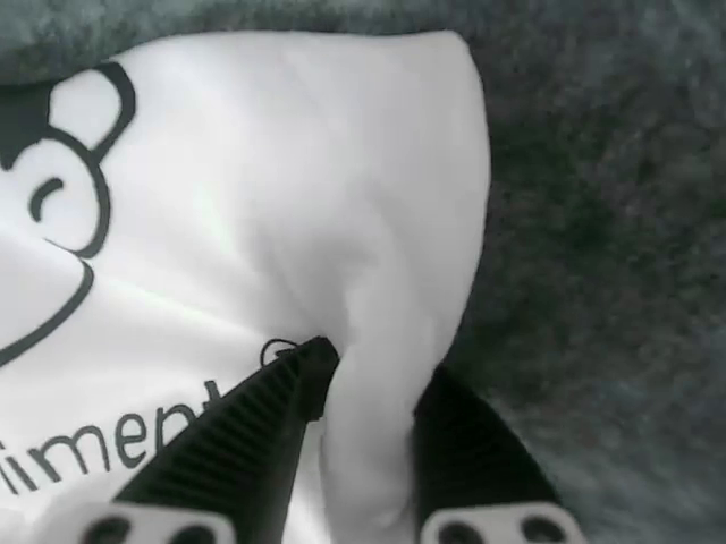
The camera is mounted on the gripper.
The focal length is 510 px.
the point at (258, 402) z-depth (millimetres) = 103
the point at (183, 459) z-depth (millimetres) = 89
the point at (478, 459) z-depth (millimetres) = 93
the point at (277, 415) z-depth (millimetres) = 101
